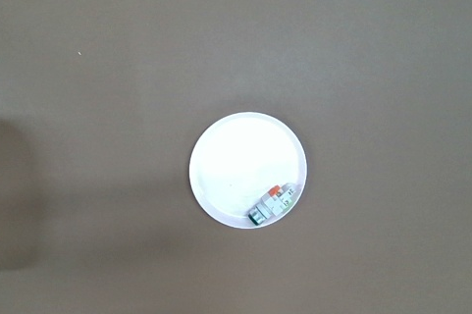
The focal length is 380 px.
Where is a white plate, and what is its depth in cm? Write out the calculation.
Location: (228, 163)
Edge pixels: (206, 212), (289, 129)
Apparent size = √((289 - 206)² + (212 - 129)²) = 117 px
Actual size ≈ 18.6 cm
Distance = focal length · actual size / apparent size = 380 · 18.6 / 117 = 60.4 cm
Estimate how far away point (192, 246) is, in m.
0.639
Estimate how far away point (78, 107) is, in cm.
60.0
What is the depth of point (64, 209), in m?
0.630
